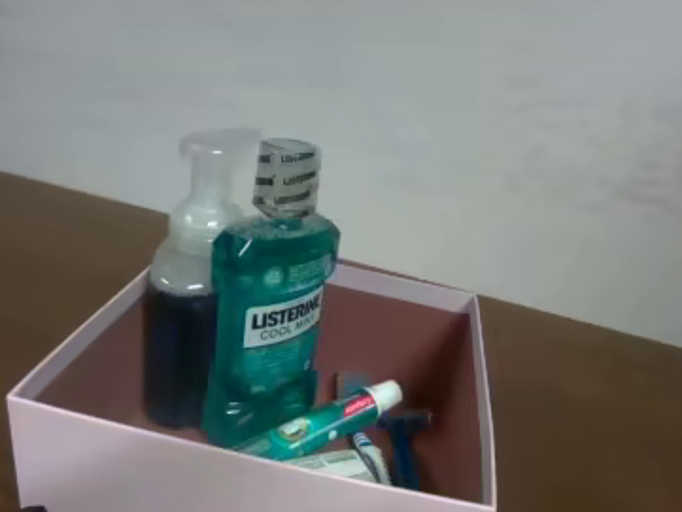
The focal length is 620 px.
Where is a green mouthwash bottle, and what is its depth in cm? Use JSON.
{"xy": [276, 250], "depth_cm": 30.7}
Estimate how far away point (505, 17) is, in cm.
51.6
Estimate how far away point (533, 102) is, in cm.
53.9
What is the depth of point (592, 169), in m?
0.551
